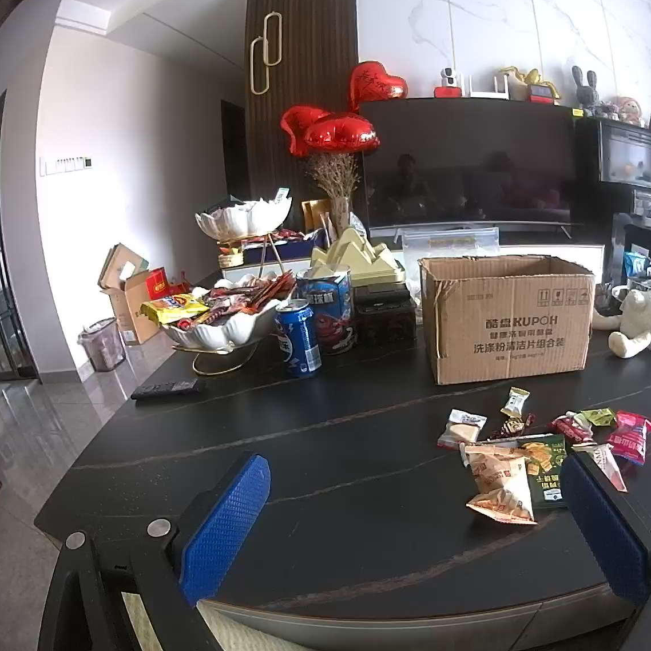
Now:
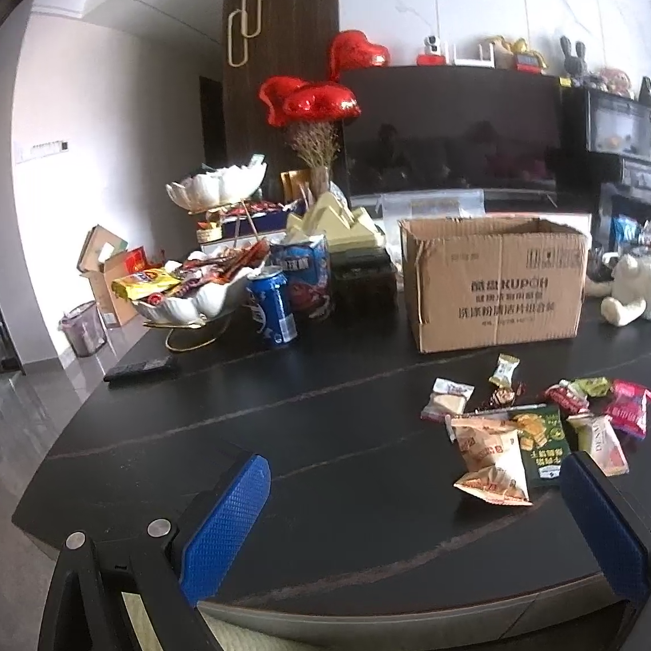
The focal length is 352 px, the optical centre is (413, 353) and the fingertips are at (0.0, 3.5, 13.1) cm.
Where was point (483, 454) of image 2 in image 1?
[493, 478]
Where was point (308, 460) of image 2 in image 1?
[332, 481]
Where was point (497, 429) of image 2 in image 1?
[506, 456]
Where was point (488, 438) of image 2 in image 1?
[498, 464]
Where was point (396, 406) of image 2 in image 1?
[414, 434]
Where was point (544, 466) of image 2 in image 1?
[548, 489]
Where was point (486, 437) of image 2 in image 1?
[496, 463]
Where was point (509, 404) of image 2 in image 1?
[519, 433]
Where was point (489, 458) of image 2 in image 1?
[498, 481]
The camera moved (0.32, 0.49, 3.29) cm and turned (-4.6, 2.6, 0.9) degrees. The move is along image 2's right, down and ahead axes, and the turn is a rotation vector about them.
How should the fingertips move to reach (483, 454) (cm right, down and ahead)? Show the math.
Same point in image 1: (493, 478)
Lens distortion: small
Corrected for the turn = (493, 478) rotated by (4.6, -2.6, -0.9) degrees = (476, 445)
Shift in y = 445 - 454 = -9 px, too small to triangulate
Depth: about 26.8 cm
Right of the camera: about 5.5 cm
Down from the camera: about 8.0 cm
Offset = (right, down, depth) - fingertips = (5.5, 8.0, 26.8) - (0.0, 3.5, 13.1) = (5.5, 4.5, 13.7) cm
Is that point where the fingertips would close? no
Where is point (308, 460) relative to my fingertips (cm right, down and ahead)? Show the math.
Same point in image 1: (332, 481)
Lens distortion: too large to triangulate
Depth: about 31.5 cm
Right of the camera: about -10.0 cm
Down from the camera: about 10.2 cm
Offset = (right, down, depth) - fingertips = (-10.0, 10.2, 31.5) - (0.0, 3.5, 13.1) = (-10.0, 6.7, 18.4) cm
Is that point where the fingertips would close? no
